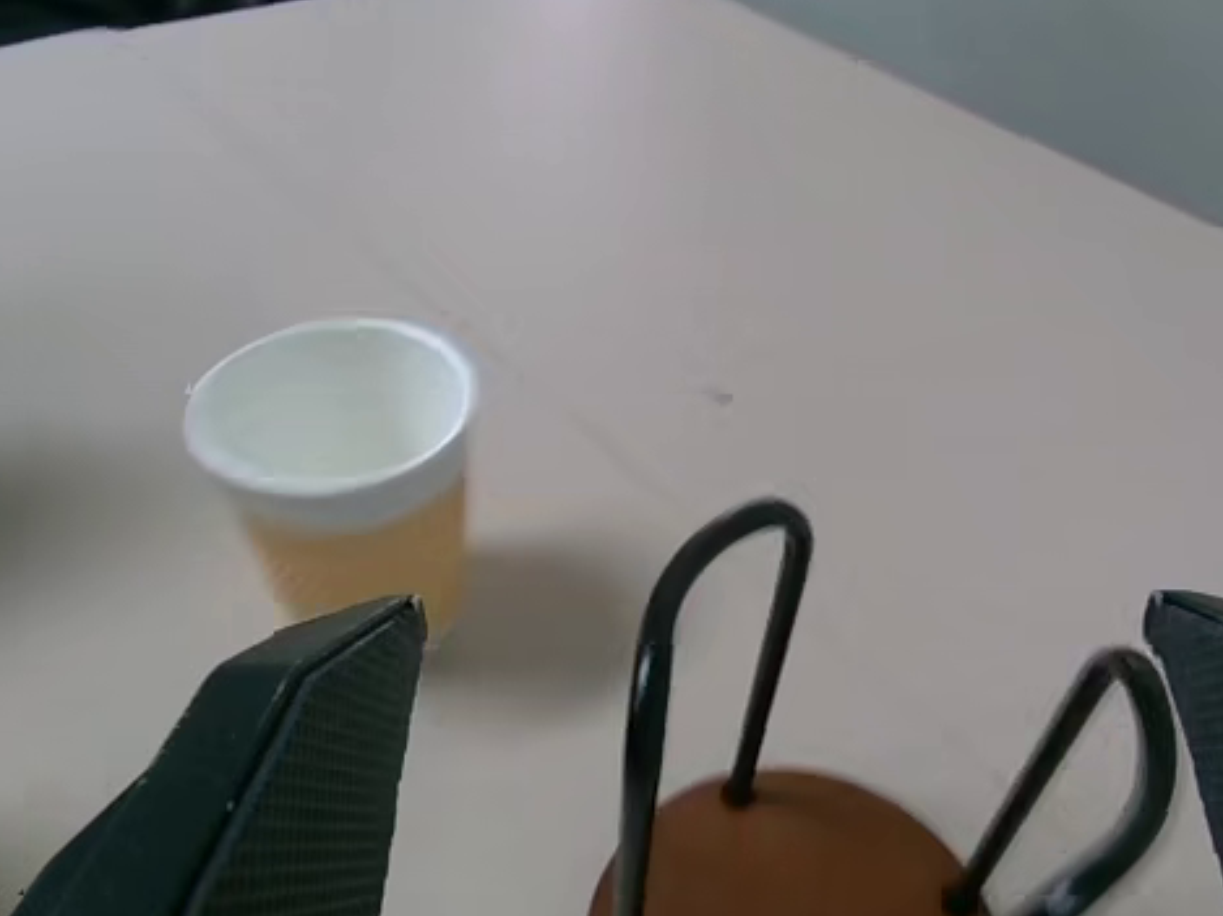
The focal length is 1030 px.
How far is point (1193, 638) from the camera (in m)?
0.10
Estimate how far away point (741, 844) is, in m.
0.27
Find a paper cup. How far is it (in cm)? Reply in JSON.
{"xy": [335, 426], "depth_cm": 30.0}
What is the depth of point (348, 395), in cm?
30.1
